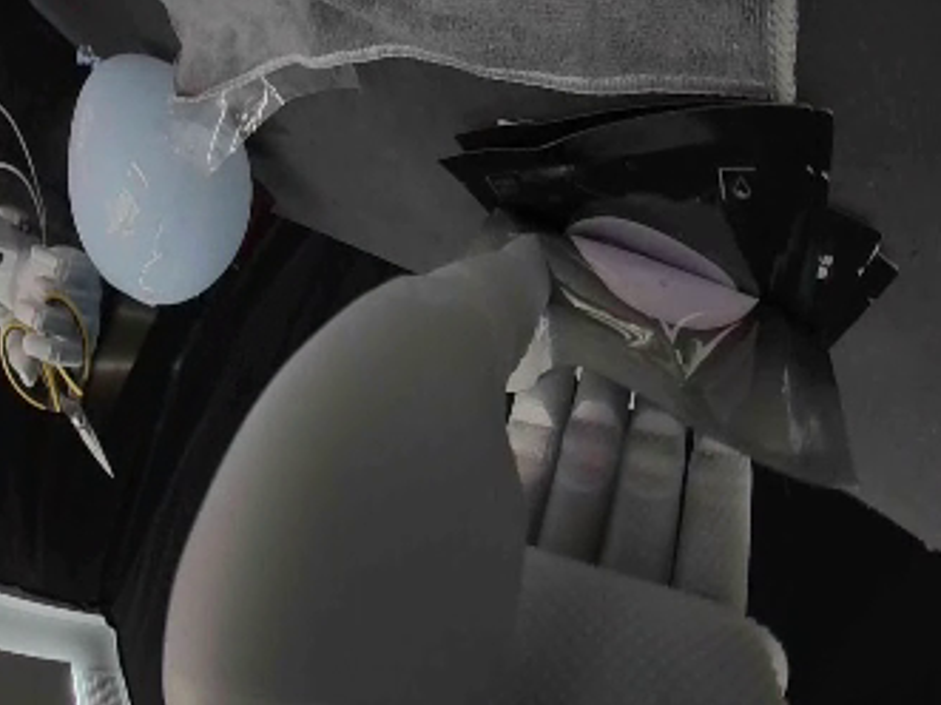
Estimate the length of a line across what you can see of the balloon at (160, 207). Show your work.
True size ≈ 18.1 cm
Edge pixels: (160, 61), (160, 302)
Size in the image = 302 − 61 = 241 px
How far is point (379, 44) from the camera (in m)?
0.138
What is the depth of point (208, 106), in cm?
23.4
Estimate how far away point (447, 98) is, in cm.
16.0
